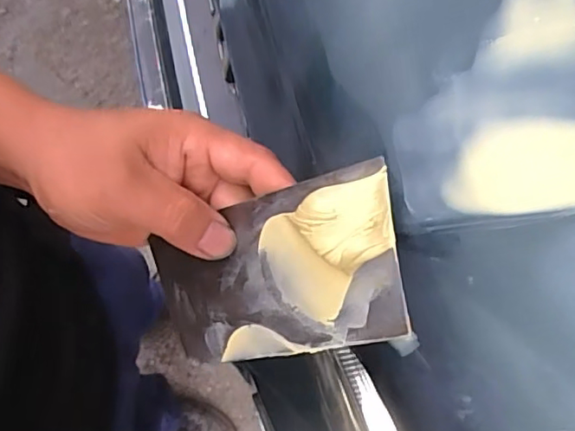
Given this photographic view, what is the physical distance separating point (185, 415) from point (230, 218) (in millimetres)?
1006

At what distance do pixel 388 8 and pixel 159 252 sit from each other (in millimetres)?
185

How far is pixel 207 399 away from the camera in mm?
1234

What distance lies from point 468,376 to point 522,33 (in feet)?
0.609

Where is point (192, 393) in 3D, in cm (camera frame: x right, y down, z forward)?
(-20.0, 37.7, 123.7)

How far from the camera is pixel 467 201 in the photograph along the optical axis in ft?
0.980

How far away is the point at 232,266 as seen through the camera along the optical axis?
0.900 feet

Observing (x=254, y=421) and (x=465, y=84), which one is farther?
(x=254, y=421)

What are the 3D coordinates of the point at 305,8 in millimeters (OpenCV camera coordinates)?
(11, -128, 357)

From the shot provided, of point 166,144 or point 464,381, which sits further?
point 464,381

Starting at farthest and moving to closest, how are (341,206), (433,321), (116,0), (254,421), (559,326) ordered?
(116,0) → (254,421) → (433,321) → (559,326) → (341,206)

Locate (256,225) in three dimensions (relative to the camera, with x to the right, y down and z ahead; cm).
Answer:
(-1.4, 0.5, 26.2)

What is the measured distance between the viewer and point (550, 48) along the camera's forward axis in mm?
292

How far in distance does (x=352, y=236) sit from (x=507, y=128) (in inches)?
4.88

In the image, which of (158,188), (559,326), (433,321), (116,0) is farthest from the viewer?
(116,0)

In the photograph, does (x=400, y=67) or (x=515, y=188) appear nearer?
(x=515, y=188)

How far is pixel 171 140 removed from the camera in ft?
0.842

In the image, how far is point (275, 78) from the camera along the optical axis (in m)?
0.375

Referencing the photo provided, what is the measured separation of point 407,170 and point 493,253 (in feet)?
0.208

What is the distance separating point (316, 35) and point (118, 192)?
0.565 feet

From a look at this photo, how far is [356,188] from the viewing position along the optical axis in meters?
0.227

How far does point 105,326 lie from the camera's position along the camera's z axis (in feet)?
1.487

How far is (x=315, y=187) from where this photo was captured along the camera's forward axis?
0.780ft
